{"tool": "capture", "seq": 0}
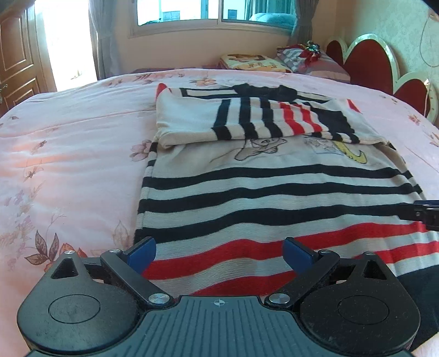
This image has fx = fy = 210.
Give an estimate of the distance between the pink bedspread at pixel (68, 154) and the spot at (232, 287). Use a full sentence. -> Measured point to point, the pink bedspread at pixel (68, 154) and the spot at (232, 287) are 32.8 cm apart.
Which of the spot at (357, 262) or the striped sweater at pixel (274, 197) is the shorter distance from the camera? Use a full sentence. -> Between the spot at (357, 262) and the striped sweater at pixel (274, 197), the lens is nearest to the spot at (357, 262).
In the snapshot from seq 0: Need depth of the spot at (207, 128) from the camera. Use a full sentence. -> The spot at (207, 128) sits 26.7 cm from the camera.
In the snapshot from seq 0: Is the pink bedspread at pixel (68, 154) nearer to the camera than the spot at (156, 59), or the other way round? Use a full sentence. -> In the depth comparison of the spot at (156, 59) and the pink bedspread at pixel (68, 154), the closer one is the pink bedspread at pixel (68, 154).
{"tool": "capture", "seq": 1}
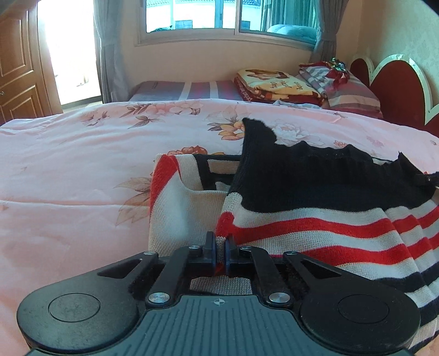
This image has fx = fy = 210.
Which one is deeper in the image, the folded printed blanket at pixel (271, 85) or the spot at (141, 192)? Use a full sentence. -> Out of the spot at (141, 192) and the folded printed blanket at pixel (271, 85), the one further from the camera is the folded printed blanket at pixel (271, 85).
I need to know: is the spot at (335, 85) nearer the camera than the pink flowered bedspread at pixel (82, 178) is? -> Nope
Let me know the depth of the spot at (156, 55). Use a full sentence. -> From the lens, the spot at (156, 55) is about 144.2 cm away.
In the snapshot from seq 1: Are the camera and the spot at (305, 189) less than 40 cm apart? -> Yep
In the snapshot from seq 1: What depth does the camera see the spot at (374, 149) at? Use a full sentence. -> From the lens, the spot at (374, 149) is about 31.9 cm away.
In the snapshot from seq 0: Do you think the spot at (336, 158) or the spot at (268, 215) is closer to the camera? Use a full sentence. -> When the spot at (336, 158) and the spot at (268, 215) are compared by distance to the camera, the closer is the spot at (268, 215).
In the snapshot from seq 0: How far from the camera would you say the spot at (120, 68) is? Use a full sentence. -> By my estimate, the spot at (120, 68) is 161.0 cm from the camera.
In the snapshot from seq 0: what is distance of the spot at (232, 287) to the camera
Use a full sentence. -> The spot at (232, 287) appears at a camera distance of 14.3 cm.
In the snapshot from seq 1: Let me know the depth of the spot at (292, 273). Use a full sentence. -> The camera is separated from the spot at (292, 273) by 8.1 cm.
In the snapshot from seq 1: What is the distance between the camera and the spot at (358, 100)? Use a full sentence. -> The spot at (358, 100) has a depth from the camera of 103.1 cm.
